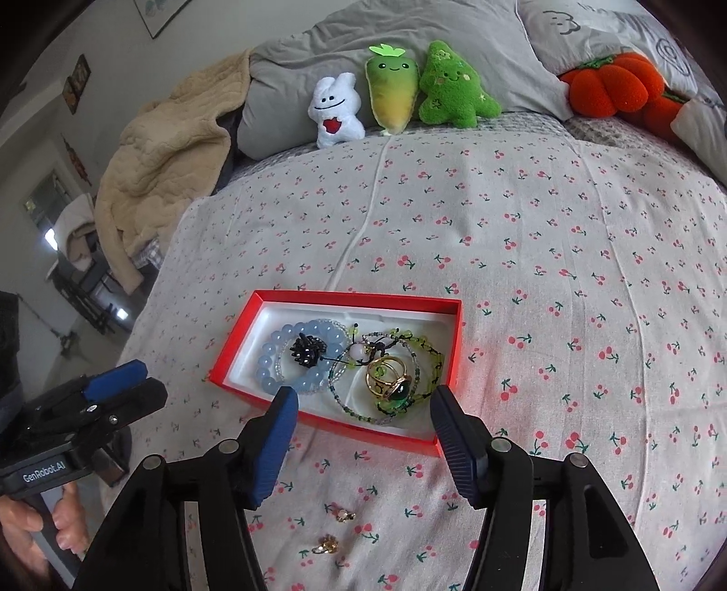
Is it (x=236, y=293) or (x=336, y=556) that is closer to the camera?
(x=336, y=556)

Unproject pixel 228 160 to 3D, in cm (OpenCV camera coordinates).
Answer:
(-41.9, -49.1, 69.0)

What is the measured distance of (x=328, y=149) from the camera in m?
0.432

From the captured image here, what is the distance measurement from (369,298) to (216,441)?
194mm

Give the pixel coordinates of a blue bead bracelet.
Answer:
[273, 359]

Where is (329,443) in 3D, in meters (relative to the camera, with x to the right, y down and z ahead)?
(-0.027, 0.094, 0.196)

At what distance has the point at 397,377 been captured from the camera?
0.172 metres

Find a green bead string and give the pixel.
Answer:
(426, 352)

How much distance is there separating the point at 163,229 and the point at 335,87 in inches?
25.62

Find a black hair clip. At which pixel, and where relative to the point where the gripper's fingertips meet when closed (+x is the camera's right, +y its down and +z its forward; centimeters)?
(309, 350), offset (-3.9, -1.5, 6.3)

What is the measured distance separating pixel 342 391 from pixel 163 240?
78.9cm

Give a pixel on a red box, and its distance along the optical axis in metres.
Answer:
(231, 350), 0.214 metres

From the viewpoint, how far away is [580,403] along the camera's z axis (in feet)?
0.478

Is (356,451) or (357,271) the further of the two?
(357,271)

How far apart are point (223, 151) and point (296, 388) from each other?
81.5 centimetres

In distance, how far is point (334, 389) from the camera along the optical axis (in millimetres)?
175

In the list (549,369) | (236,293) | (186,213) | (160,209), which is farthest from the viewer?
(160,209)

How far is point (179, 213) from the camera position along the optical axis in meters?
0.663

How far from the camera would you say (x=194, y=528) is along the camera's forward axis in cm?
16.5

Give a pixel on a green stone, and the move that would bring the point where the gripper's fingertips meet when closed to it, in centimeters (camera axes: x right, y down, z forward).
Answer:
(400,391), offset (2.0, 0.6, 3.3)

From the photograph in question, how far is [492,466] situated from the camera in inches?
2.65

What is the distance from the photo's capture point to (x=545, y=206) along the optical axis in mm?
249
